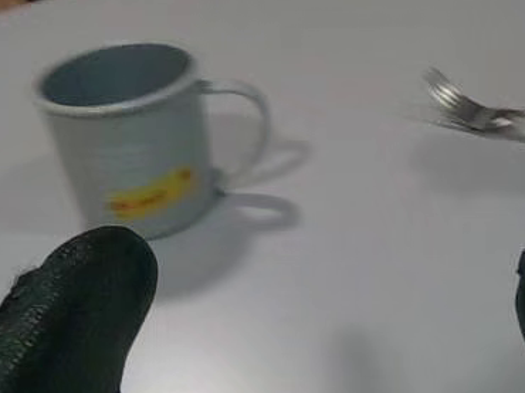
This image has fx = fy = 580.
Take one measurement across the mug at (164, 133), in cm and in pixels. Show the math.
True size: about 9.8 cm
Edges: (128, 44), (198, 216)
Apparent size = sqrt((198 - 128)^2 + (216 - 44)^2) = 186 px
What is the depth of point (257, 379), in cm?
22.8
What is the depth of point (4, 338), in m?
0.06
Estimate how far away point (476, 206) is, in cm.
30.5
